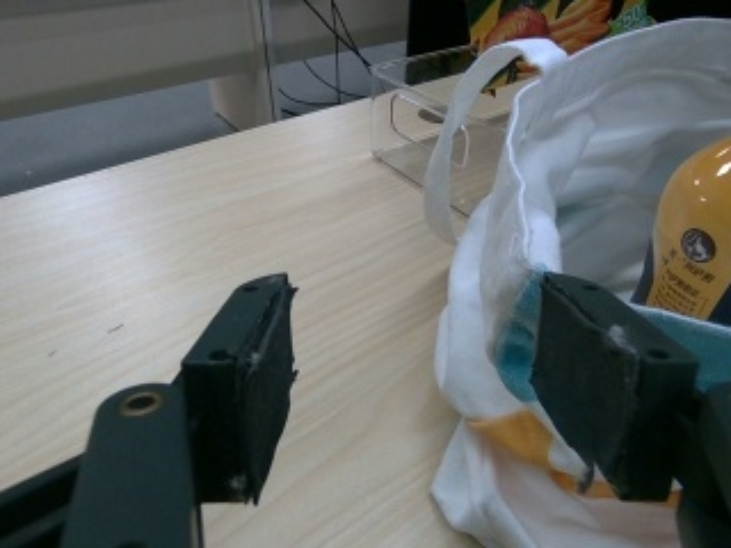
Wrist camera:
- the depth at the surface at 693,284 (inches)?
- approximately 6.3 inches
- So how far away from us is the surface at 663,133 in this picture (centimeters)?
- approximately 30.5 centimeters
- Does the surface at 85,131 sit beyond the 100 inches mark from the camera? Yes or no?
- no
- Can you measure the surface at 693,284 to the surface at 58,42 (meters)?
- approximately 1.529 meters
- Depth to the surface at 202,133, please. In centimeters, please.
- approximately 198.5 centimeters
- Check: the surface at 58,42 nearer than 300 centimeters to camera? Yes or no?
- yes
